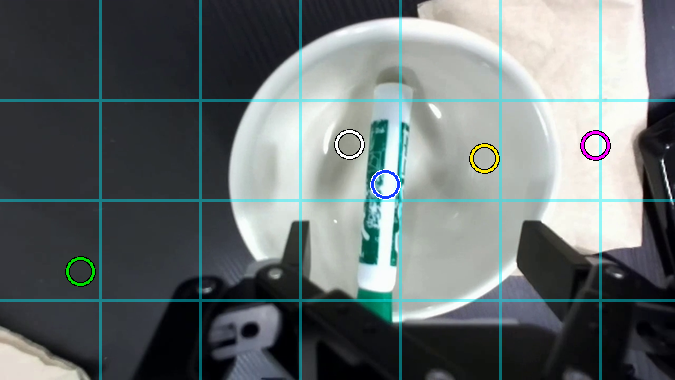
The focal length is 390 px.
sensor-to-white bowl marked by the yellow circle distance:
0.182 m
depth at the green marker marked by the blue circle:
0.163 m
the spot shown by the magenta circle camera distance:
0.202 m
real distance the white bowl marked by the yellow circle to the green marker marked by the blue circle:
0.053 m
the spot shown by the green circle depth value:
0.239 m
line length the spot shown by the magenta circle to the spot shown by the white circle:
0.129 m
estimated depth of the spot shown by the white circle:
0.196 m
